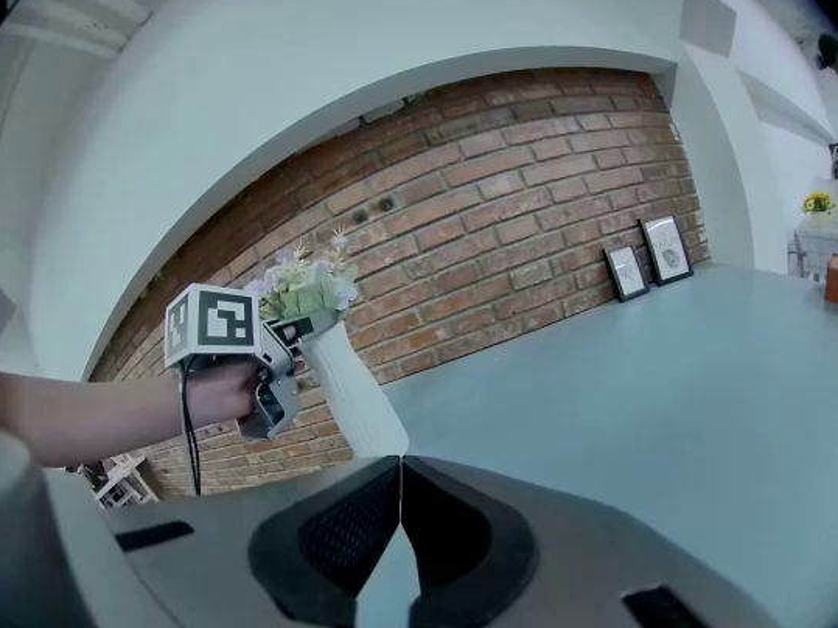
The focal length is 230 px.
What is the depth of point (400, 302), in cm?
59.8
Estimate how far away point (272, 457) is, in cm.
80.4
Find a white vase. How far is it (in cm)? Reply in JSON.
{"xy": [364, 414], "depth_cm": 33.3}
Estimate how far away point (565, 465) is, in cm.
23.1
